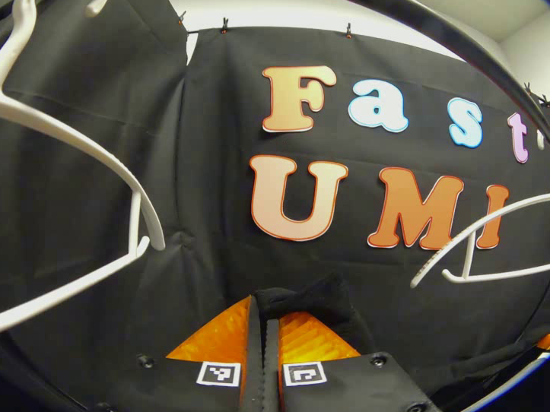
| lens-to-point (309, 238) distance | 0.816 meters |
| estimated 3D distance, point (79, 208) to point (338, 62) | 1.050 meters |
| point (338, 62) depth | 0.811 meters |
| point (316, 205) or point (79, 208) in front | point (79, 208) |
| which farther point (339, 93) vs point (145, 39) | point (339, 93) |
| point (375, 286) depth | 0.808 meters |
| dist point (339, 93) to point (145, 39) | 0.726 meters |
